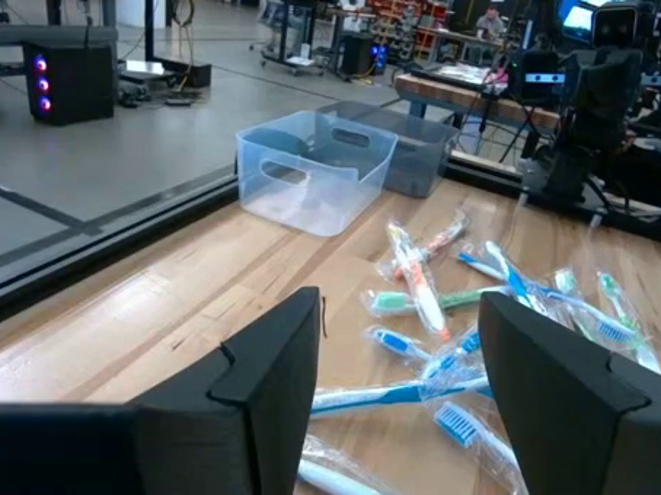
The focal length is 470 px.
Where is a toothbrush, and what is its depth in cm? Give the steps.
Pixel: (462, 424)
Edge pixels: (440, 407), (510, 467)
Span in the image = sqrt((510 - 440)^2 + (467 - 407)^2) = 92 px
True span ≈ 5.3 cm
Depth = focal length * true span / span in the image = 470 * 5.3 / 92 = 27.1 cm
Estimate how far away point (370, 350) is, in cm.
35.7
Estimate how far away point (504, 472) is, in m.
0.268
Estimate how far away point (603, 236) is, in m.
0.659
